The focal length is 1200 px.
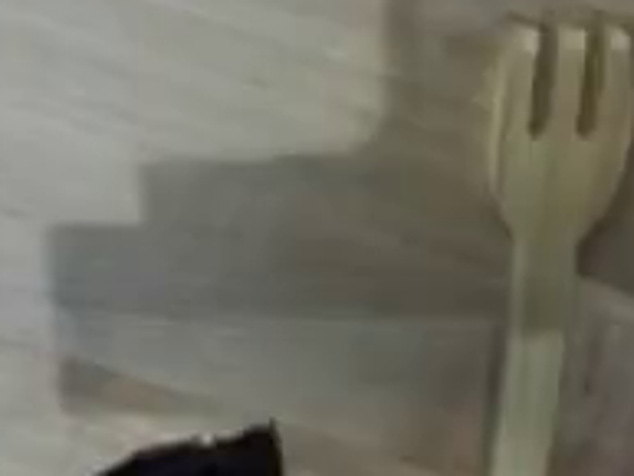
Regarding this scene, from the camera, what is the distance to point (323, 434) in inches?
9.60

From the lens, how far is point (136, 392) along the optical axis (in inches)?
9.34

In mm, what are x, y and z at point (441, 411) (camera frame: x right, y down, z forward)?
(26, 36, 244)

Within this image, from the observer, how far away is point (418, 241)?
0.230 meters

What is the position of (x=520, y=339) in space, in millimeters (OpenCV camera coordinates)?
(40, 20, 238)

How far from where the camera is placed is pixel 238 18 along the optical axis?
21.2 cm

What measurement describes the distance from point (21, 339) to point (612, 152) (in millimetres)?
117

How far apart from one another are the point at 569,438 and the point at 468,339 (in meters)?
0.033

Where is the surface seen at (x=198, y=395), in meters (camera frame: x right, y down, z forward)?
(-0.024, 0.032, 0.239)

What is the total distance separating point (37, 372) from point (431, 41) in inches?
3.88

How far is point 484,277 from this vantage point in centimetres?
23.3

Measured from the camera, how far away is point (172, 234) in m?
0.226

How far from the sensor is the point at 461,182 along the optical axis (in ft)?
0.742

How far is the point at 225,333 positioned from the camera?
234 millimetres

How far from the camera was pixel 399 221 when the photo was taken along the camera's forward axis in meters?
0.228
